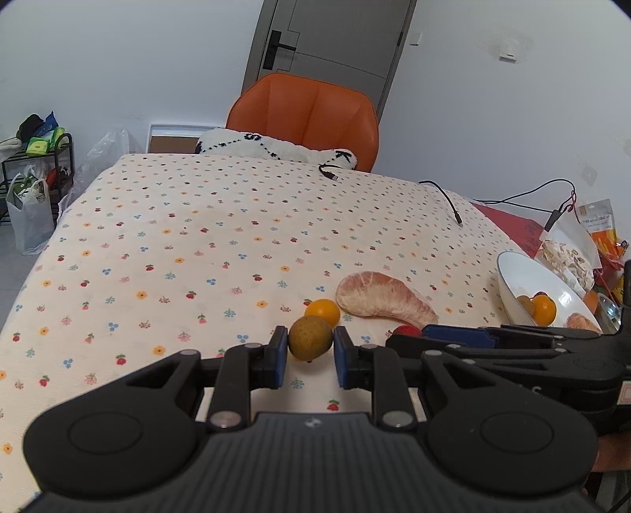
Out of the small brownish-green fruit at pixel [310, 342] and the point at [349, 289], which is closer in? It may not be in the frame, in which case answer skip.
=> the small brownish-green fruit at pixel [310, 342]
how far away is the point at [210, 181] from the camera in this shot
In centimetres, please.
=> ~35.5 centimetres
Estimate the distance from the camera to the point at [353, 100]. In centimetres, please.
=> ~82.3 centimetres
